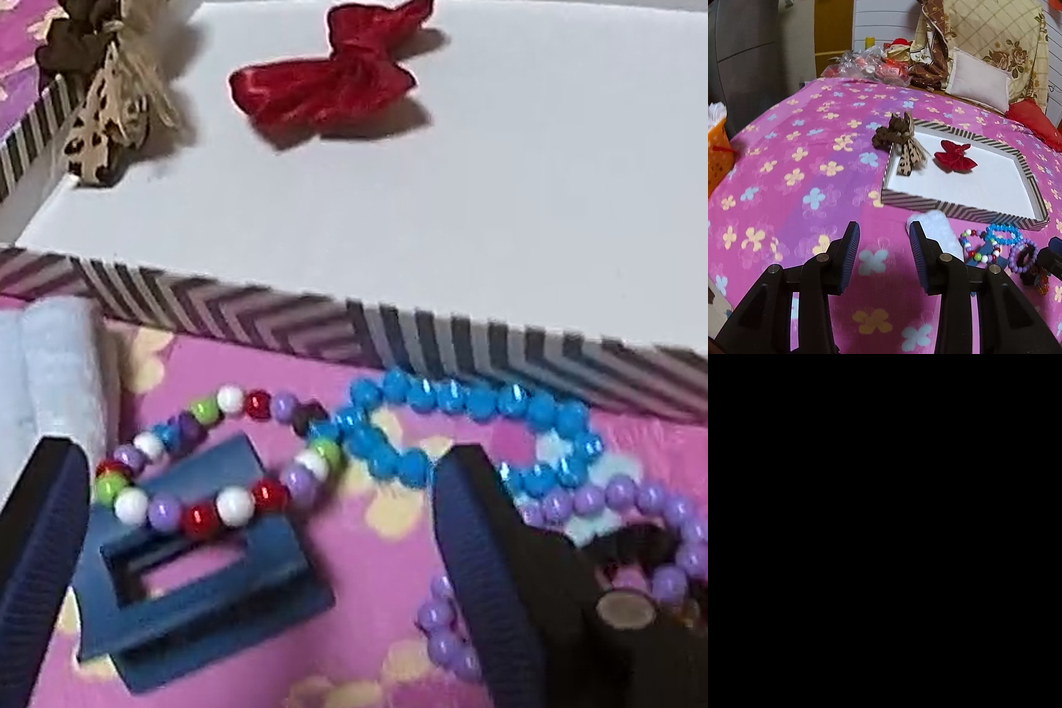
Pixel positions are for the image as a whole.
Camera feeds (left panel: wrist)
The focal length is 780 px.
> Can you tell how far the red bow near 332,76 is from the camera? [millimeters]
around 310 mm
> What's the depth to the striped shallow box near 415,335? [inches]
around 9 in
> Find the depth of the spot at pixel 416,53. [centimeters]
around 34 cm
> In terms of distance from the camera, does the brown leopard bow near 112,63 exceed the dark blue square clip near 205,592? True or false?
true
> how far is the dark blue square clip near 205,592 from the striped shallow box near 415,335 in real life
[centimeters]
around 9 cm
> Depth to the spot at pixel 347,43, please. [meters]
around 0.32 m
